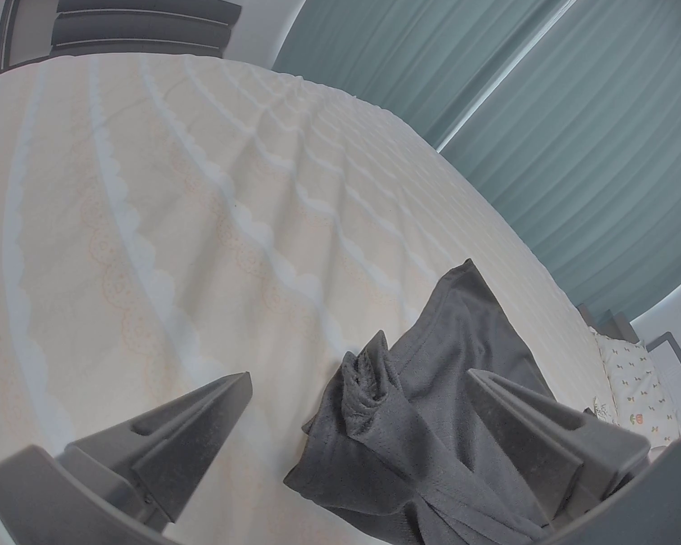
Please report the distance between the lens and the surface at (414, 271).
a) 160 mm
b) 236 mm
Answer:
b) 236 mm
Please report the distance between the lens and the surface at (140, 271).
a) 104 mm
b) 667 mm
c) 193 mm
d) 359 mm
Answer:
a) 104 mm
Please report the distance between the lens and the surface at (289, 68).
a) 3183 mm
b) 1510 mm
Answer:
b) 1510 mm
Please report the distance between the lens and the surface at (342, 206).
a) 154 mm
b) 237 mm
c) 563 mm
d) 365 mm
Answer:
b) 237 mm
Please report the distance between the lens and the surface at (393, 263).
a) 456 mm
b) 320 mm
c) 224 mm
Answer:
c) 224 mm
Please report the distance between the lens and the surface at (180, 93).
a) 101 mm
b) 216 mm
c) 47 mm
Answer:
b) 216 mm
